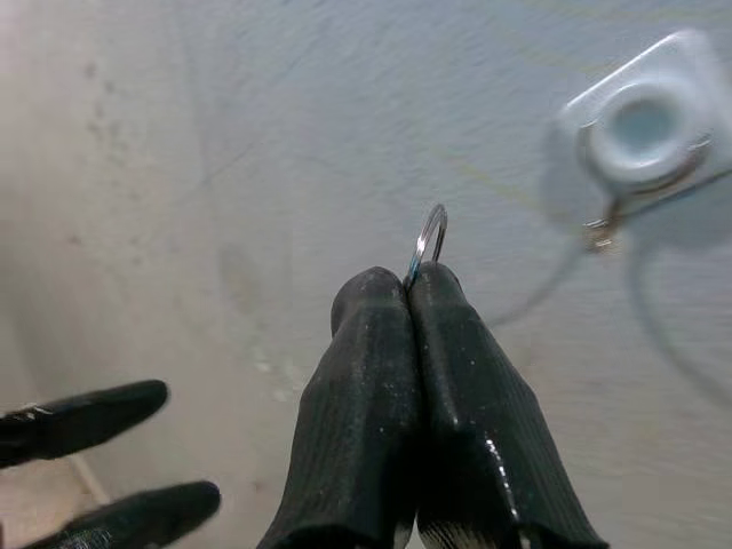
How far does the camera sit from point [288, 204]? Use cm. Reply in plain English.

Point [288, 204] has a depth from the camera of 28.7 centimeters.

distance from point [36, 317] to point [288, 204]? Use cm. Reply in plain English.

The real-world distance between point [36, 317] and point [288, 204] is approximately 92.0 centimeters.

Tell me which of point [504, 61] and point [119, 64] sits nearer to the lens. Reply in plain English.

In this photo, of point [504, 61] and point [119, 64], the one closer to the camera is point [504, 61].

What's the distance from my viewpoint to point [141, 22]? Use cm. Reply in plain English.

The distance from the camera to point [141, 22] is 33.6 centimeters.

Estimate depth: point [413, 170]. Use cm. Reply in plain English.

In camera coordinates, point [413, 170] has a depth of 21.7 centimeters.

